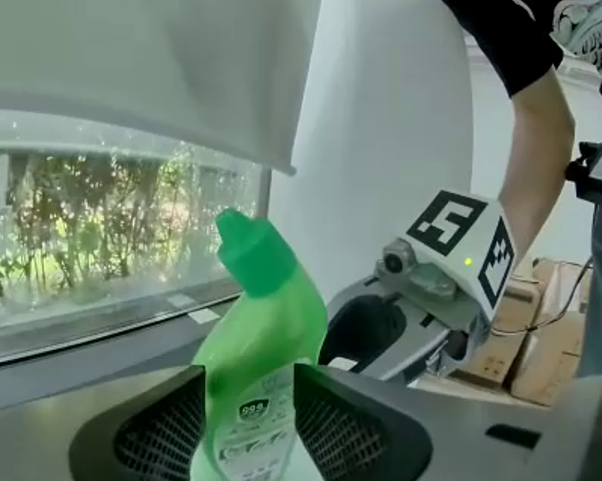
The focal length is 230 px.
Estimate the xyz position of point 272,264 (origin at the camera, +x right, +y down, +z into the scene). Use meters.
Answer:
(-0.011, 0.010, 0.091)

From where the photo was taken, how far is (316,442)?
75 millimetres

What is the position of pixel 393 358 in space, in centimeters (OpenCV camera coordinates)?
(5.7, 6.8, 12.5)

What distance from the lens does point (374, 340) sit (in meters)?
0.170

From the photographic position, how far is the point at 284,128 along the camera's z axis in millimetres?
352

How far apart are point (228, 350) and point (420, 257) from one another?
0.152m

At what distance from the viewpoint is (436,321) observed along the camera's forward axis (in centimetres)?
13.8

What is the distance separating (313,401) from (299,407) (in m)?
0.016

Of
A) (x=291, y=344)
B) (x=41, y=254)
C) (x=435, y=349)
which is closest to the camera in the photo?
(x=291, y=344)

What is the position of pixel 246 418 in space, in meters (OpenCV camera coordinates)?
(-0.023, 0.085, 0.088)

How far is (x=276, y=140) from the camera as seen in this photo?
0.347m

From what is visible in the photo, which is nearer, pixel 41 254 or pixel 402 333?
pixel 402 333

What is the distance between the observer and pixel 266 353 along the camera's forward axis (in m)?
0.089

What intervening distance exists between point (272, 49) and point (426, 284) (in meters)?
0.360

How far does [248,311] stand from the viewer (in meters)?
0.091

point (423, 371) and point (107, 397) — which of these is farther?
point (423, 371)

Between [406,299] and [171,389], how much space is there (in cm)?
16.1

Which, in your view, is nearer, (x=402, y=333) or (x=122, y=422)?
(x=122, y=422)

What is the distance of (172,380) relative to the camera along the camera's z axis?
65mm

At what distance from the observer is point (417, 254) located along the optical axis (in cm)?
17.3

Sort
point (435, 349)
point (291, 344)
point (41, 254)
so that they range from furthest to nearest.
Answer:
point (41, 254) > point (435, 349) > point (291, 344)

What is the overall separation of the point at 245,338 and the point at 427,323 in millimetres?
122

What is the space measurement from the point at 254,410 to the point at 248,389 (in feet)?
0.049
